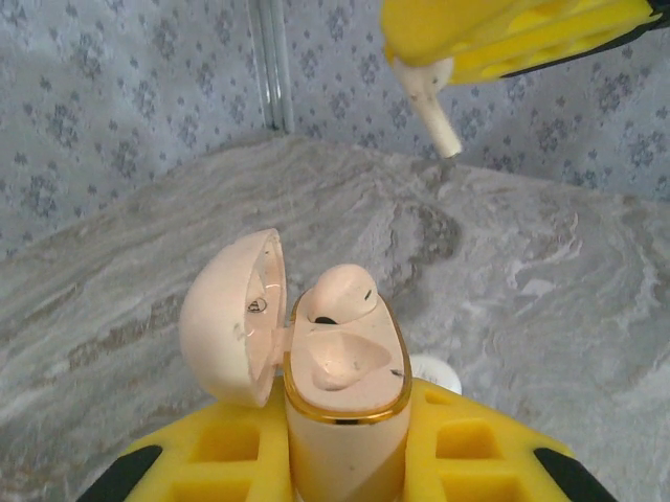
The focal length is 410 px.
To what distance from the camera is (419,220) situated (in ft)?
1.531

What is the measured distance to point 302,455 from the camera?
6.5cm

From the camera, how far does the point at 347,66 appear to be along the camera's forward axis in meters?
0.681

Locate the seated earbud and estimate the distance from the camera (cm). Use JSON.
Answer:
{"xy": [343, 292], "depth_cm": 8.7}

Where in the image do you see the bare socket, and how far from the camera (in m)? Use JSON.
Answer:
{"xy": [337, 359], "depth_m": 0.072}

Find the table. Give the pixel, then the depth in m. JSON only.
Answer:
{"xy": [544, 292], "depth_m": 0.364}

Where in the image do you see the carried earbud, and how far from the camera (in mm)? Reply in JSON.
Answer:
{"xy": [427, 90], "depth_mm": 100}

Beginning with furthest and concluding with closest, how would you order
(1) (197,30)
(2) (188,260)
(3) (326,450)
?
(1) (197,30) → (2) (188,260) → (3) (326,450)

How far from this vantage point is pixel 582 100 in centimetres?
53.9

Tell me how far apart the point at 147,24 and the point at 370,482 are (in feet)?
2.074

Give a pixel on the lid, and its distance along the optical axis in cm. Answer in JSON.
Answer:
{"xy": [232, 318], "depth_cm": 5.9}

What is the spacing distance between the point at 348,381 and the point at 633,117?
0.618m

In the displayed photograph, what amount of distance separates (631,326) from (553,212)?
0.579 feet

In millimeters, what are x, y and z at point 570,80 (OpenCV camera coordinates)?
(302, -226, 534)

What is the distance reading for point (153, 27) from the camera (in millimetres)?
542

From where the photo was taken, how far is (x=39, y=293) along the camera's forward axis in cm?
38.5

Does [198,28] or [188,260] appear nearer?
[188,260]

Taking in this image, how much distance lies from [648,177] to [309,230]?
46.2 centimetres

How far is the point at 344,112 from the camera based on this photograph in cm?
72.9

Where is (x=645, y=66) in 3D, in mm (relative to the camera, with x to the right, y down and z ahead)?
(368, -223, 489)

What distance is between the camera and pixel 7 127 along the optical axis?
43.0cm

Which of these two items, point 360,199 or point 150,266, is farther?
point 360,199

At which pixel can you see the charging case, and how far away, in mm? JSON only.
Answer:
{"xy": [345, 439], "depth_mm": 60}
